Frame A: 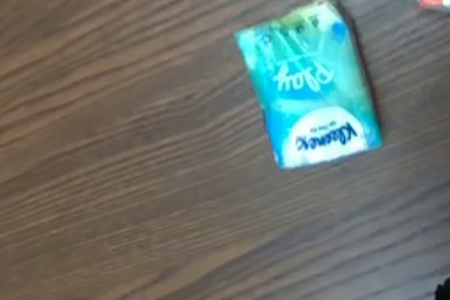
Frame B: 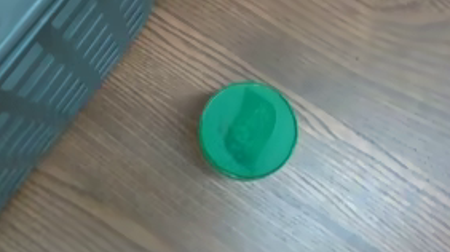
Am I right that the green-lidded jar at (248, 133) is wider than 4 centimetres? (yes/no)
Yes.
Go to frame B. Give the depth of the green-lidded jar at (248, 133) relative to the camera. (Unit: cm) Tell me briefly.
The camera is 34.8 centimetres from the green-lidded jar at (248, 133).
